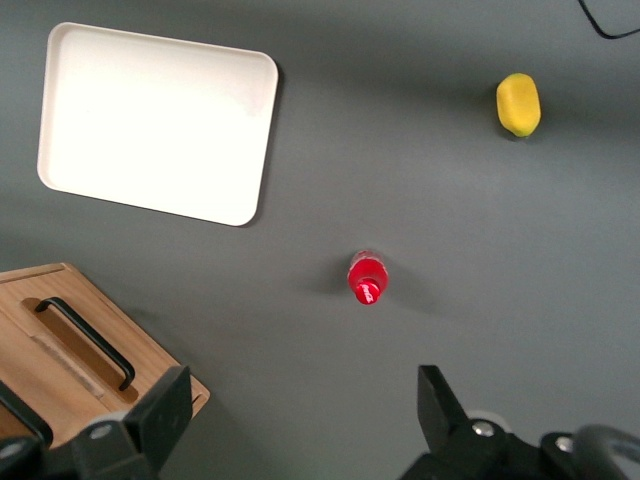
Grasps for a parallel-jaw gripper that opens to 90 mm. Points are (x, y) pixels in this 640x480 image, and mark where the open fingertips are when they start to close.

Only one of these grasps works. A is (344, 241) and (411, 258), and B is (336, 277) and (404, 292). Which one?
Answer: B

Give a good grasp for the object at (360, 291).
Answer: [[346, 281], [393, 280]]

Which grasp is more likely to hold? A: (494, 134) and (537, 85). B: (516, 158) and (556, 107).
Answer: A

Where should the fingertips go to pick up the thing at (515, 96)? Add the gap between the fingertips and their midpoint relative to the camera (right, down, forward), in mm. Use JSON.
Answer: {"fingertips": [[487, 118], [539, 99]], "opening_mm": 76, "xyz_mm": [271, -188, 551]}

